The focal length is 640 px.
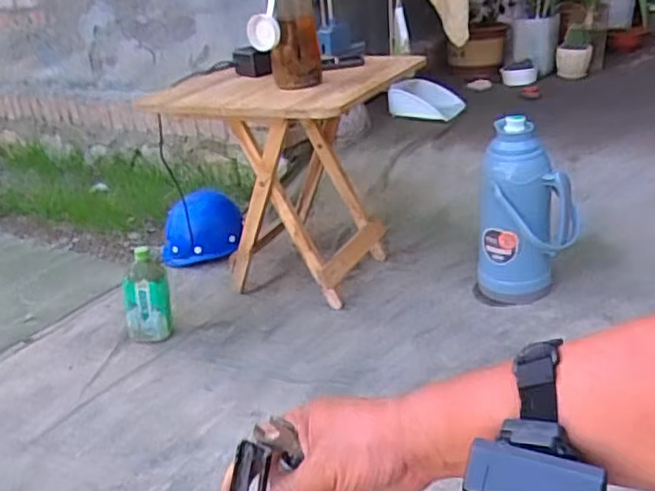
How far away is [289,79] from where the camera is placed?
4.274 ft

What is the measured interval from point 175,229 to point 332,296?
52.4cm

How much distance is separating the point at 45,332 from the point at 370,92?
90.6 centimetres

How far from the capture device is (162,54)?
222.8cm

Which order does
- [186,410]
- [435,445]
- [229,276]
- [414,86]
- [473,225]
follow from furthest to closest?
1. [414,86]
2. [473,225]
3. [229,276]
4. [186,410]
5. [435,445]

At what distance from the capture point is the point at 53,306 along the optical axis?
5.193 ft

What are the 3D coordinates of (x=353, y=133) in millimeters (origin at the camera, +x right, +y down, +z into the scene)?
(83, -364, 2093)

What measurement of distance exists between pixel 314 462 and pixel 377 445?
4.3cm

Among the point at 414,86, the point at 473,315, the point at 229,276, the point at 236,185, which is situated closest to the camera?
the point at 473,315

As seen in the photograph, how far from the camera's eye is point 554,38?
2.561 m

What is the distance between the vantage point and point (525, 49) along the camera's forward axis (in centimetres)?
273.3

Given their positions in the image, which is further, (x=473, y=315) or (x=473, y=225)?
(x=473, y=225)

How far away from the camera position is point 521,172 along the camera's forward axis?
1.285m

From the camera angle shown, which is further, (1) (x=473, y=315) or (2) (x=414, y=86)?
(2) (x=414, y=86)

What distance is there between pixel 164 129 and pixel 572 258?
5.042 feet

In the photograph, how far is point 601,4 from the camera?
2584mm

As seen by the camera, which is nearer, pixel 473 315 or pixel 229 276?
pixel 473 315

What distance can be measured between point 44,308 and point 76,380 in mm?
342

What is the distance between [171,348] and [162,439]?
0.957ft

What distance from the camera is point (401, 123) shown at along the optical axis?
6.970 ft

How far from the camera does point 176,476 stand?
1045 mm

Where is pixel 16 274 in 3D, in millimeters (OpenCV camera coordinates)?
(-861, 80, 1782)

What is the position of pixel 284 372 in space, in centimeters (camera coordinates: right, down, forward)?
(-8.6, 25.2, 127.3)
